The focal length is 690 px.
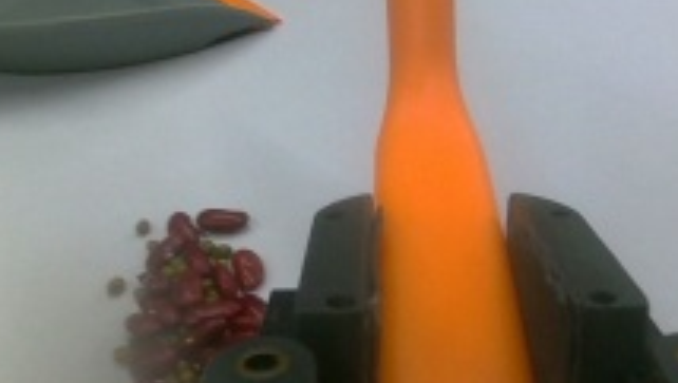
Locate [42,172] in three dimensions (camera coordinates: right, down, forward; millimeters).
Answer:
(-103, -6, 247)

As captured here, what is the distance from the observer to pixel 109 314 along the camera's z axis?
0.194 m

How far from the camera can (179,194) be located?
233 mm

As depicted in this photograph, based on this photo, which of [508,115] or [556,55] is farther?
[556,55]

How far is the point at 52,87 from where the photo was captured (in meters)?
0.292

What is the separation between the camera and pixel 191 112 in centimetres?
27.1

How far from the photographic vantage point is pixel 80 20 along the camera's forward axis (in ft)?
0.894

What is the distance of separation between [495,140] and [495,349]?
0.556 ft

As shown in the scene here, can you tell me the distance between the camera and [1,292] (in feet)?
0.667

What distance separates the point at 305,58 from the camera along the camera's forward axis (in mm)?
298

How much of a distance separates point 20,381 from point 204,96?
136 mm

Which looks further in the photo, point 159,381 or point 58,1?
point 58,1

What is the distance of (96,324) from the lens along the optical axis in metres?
0.192

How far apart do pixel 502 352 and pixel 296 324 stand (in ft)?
0.088

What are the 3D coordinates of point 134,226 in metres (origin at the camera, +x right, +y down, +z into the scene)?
(-0.064, 0.011, 0.222)

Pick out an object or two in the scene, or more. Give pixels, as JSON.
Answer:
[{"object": "hand brush", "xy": [429, 197]}]

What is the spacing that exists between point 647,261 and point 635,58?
123 mm

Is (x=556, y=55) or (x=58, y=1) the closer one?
(x=556, y=55)
